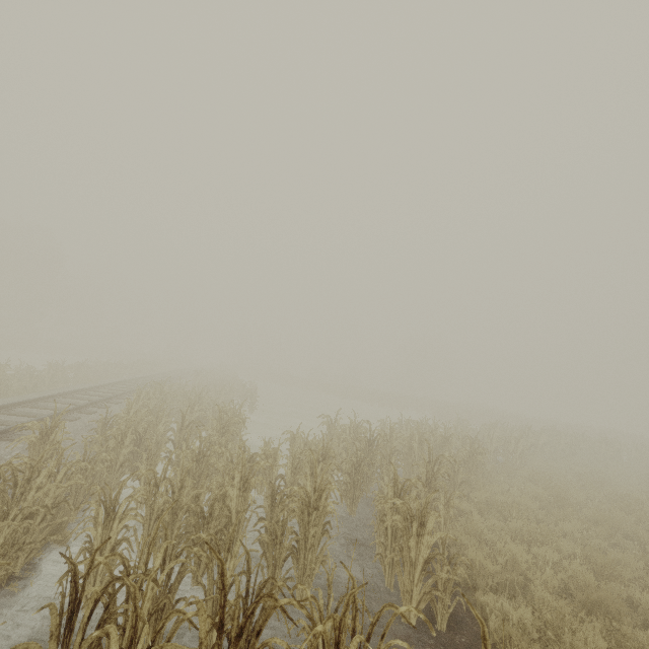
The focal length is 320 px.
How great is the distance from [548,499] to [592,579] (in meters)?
6.37

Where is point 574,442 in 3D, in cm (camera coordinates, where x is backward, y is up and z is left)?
(-1997, -727, -1538)

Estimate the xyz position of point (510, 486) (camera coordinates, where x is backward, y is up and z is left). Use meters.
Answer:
(-11.95, -5.95, -6.85)

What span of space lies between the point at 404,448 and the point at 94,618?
932 centimetres

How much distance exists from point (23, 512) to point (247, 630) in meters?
3.59

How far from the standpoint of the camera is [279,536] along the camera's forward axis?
16.1ft

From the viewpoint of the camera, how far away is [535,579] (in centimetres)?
569

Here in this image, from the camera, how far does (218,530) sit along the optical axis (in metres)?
5.11

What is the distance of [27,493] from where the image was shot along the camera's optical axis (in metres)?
4.66

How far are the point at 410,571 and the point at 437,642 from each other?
88 centimetres

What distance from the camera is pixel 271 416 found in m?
22.1

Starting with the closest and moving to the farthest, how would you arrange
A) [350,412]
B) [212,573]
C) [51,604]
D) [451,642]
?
1. [51,604]
2. [212,573]
3. [451,642]
4. [350,412]

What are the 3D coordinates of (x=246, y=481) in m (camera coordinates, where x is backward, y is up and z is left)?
(-5.63, -2.72, 1.35)

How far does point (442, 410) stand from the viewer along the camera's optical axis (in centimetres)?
3375

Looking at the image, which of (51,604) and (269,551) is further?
(269,551)

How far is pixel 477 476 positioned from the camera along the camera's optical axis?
10961 millimetres

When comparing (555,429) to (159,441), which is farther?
(555,429)

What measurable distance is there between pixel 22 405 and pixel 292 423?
13.2 metres

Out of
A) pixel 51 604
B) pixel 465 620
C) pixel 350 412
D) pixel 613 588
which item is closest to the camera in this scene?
pixel 51 604

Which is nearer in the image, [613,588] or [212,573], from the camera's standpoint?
[212,573]

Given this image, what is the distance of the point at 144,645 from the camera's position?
11.4 feet
